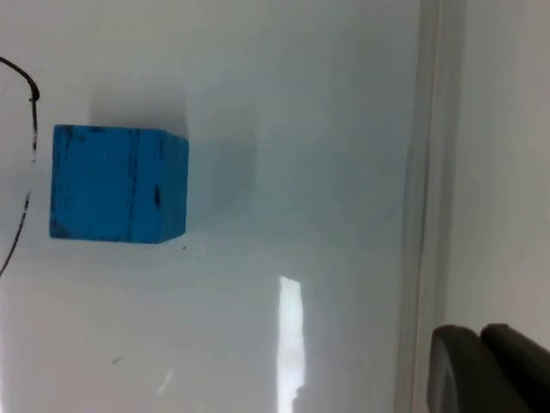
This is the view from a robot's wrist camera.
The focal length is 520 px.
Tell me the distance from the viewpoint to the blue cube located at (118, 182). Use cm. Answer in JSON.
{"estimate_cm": 23.1}
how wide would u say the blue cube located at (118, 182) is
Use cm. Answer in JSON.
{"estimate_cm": 6.5}
